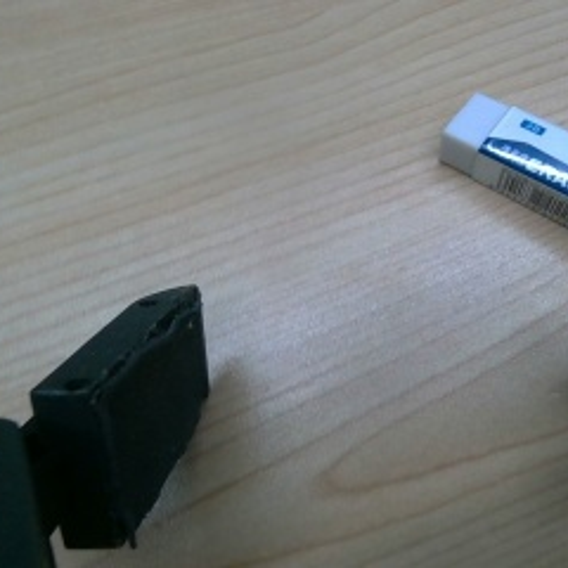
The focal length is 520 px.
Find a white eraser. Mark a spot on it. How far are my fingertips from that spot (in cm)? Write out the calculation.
Where the fingertips would meet: at (396, 318), depth ≈ 11.4 cm
White eraser: at (557, 171), depth ≈ 11.5 cm
Ahead = object depth - fingertip depth = 11.5 - 11.4 = 0.1 cm
Right of the fingertips ≈ 3.6 cm
Down from the fingertips ≈ -3.3 cm
Distance = sqrt(ahead^2 + right^2 + down^2) = sqrt(0.1^2 + 3.6^2 + (-3.3)^2) = 4.9 cm
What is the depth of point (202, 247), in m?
0.121
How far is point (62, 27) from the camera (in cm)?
16.0
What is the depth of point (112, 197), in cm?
12.8
